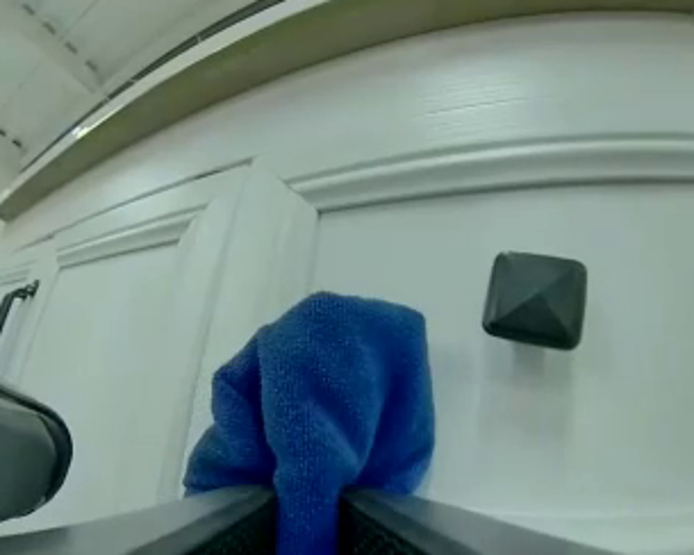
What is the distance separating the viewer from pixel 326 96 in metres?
0.21

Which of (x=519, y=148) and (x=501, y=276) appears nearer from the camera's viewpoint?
(x=501, y=276)

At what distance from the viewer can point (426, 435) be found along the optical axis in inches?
4.44

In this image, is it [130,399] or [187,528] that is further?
[130,399]

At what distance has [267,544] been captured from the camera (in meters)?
0.08

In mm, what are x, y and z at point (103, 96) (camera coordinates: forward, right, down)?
(2468, -2088, -1664)

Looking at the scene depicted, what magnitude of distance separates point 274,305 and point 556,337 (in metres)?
0.11

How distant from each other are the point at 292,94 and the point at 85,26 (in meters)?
3.29

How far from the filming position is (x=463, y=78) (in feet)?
0.58

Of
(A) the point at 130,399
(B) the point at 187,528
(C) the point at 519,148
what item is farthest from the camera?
(A) the point at 130,399

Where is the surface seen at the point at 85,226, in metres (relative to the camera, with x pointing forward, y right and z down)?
(0.283, -0.254, -0.056)

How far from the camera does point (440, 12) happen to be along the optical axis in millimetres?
200

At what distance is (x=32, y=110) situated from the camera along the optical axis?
2557 mm

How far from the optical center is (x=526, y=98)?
0.510ft

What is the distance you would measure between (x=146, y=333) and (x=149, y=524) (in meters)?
0.14

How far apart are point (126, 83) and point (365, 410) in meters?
3.29

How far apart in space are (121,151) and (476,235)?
377 mm

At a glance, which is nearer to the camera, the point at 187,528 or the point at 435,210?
the point at 187,528

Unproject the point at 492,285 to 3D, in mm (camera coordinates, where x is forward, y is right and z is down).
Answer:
(110, 48, 2)

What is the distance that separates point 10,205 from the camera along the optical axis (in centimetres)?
42.9

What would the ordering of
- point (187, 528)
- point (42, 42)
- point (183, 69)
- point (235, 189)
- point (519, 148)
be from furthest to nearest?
point (42, 42) → point (183, 69) → point (235, 189) → point (519, 148) → point (187, 528)

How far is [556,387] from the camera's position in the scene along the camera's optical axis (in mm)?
104

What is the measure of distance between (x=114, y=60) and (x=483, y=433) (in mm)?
3509
